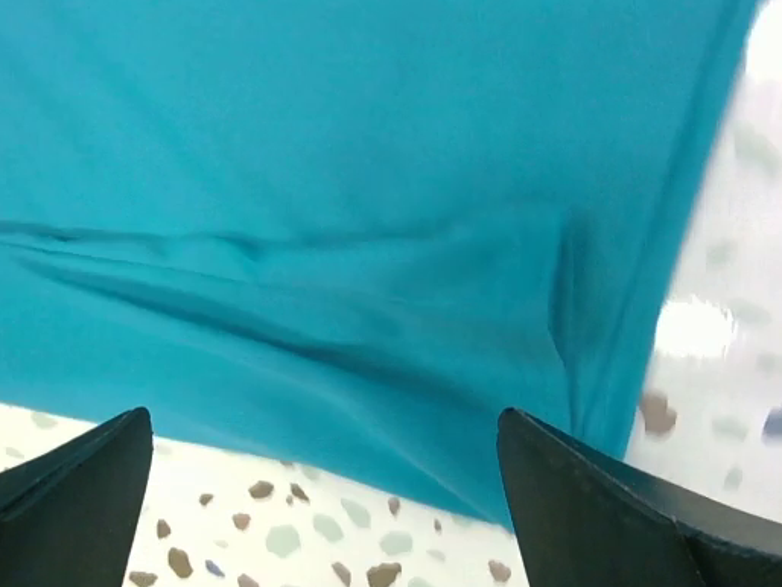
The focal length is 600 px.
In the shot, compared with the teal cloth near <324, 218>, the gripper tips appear lower.
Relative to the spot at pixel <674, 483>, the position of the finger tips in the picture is higher.
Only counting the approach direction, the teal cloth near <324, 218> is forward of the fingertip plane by 10 cm.
